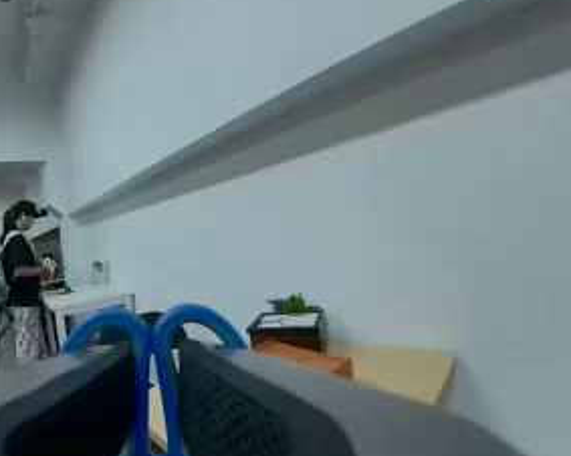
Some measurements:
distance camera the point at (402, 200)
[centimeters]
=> 88.4 cm
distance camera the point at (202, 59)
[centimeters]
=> 106.5 cm
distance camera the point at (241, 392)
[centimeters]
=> 8.1 cm
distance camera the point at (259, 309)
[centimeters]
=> 126.1 cm
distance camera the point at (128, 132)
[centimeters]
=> 153.0 cm
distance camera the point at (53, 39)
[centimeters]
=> 200.8 cm
